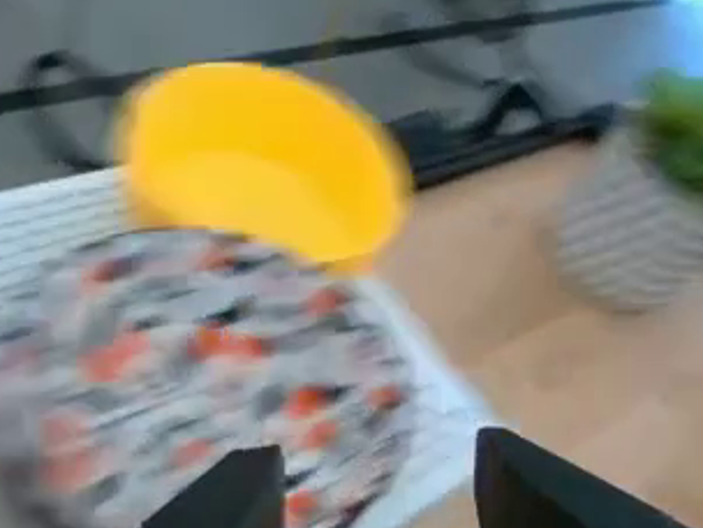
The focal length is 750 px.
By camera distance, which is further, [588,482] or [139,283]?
[139,283]

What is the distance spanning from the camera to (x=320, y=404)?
236 millimetres

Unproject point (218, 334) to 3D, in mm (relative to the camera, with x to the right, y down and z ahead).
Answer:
(-45, 24, 246)

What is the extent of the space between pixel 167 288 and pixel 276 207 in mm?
130

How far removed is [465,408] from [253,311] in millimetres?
130

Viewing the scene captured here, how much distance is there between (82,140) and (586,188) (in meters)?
1.430

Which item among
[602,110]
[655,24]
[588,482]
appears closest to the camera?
[588,482]

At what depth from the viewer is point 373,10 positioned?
8.907ft

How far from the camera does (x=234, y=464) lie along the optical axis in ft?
0.302

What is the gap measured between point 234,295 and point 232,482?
169 millimetres

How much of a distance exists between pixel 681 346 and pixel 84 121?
5.114 feet

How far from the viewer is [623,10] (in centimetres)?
338.3

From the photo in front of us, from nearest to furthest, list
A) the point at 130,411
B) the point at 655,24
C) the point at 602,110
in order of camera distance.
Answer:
the point at 130,411
the point at 602,110
the point at 655,24

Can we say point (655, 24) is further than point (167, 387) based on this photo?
Yes

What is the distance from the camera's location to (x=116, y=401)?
0.723 ft

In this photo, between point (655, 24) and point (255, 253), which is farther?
point (655, 24)

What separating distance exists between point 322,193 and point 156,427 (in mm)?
171

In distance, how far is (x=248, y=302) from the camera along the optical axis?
252 millimetres

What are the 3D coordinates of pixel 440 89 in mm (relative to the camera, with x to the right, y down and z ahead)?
(283, -563, 2514)

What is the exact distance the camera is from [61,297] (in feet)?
0.750

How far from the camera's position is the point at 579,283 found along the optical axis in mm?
663

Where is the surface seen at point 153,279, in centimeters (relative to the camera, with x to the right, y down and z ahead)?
(-6.5, 0.5, 24.3)

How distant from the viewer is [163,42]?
2.164 m
